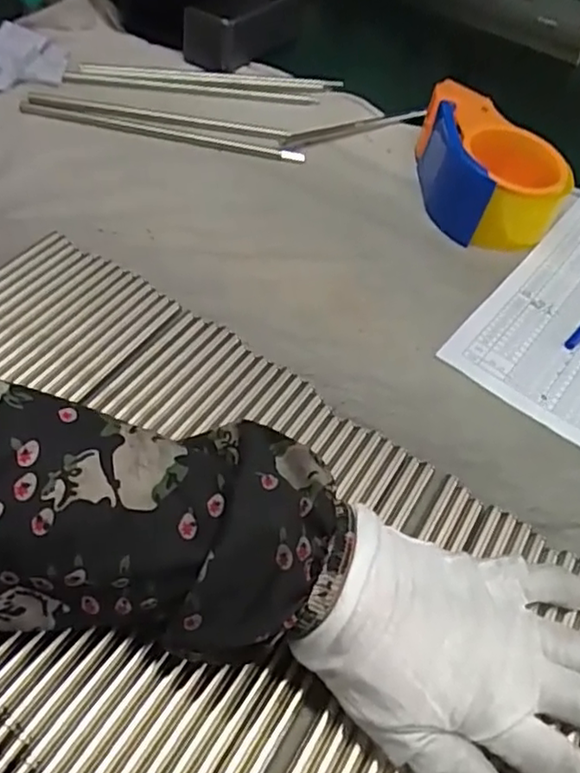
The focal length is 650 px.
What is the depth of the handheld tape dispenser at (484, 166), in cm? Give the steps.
Opposite edges: (421, 127), (553, 223)
Actual span: about 12.5 cm
Apparent span = sqrt((553 - 421)^2 + (223 - 127)^2) = 163 px
Depth = focal length * actual span / apparent span = 650 * 12.5 / 163 = 49.8 cm
